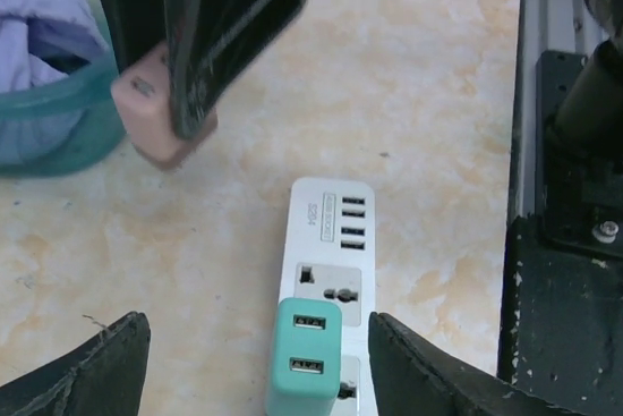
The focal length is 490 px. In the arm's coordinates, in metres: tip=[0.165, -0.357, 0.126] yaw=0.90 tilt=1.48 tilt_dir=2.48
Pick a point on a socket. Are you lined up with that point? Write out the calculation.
Socket: pixel (332, 245)
Spot straight below the gripper: (260, 382)
Offset right in the image ~ 0.037 m
Offset up in the image ~ 0.090 m
Image right, in the arm's axes = (cos(yaw), sin(yaw)) = (cos(0.90), sin(0.90)) = (0.622, 0.783)
Image up, in the arm's axes = (-sin(yaw), cos(yaw)) = (-0.783, 0.622)
Move = offset right * image right + offset up * image up = 0.037 * (0.622, 0.783) + 0.090 * (-0.783, 0.622) = (-0.047, 0.085) m
Target = tip + move = (0.165, -0.357) + (-0.047, 0.085) = (0.118, -0.272) m
Length of the move = sqrt((-0.047)**2 + 0.085**2) = 0.097 m
Lined up (within 0.02 m)? 0.097 >= 0.02, so no
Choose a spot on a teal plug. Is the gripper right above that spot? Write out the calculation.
Teal plug: pixel (304, 362)
Spot straight below the gripper: (260, 382)
Offset right in the image ~ 0.016 m
Offset up in the image ~ 0.004 m
Image right, in the arm's axes = (cos(yaw), sin(yaw)) = (cos(0.90), sin(0.90)) = (0.622, 0.783)
Image up, in the arm's axes = (-sin(yaw), cos(yaw)) = (-0.783, 0.622)
Move = offset right * image right + offset up * image up = 0.016 * (0.622, 0.783) + 0.004 * (-0.783, 0.622) = (0.007, 0.015) m
Target = tip + move = (0.165, -0.357) + (0.007, 0.015) = (0.172, -0.342) m
Length of the move = sqrt(0.007**2 + 0.015**2) = 0.017 m
Lined up (within 0.02 m)? 0.017 < 0.02, so yes
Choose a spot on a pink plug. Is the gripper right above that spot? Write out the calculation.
Pink plug: pixel (148, 109)
Spot straight below the gripper: (260, 382)
Offset right in the image ~ -0.046 m
Offset up in the image ~ 0.099 m
Image right, in the arm's axes = (cos(yaw), sin(yaw)) = (cos(0.90), sin(0.90)) = (0.622, 0.783)
Image up, in the arm's axes = (-sin(yaw), cos(yaw)) = (-0.783, 0.622)
Move = offset right * image right + offset up * image up = -0.046 * (0.622, 0.783) + 0.099 * (-0.783, 0.622) = (-0.106, 0.026) m
Target = tip + move = (0.165, -0.357) + (-0.106, 0.026) = (0.059, -0.331) m
Length of the move = sqrt((-0.106)**2 + 0.026**2) = 0.109 m
Lined up (within 0.02 m)? 0.109 >= 0.02, so no
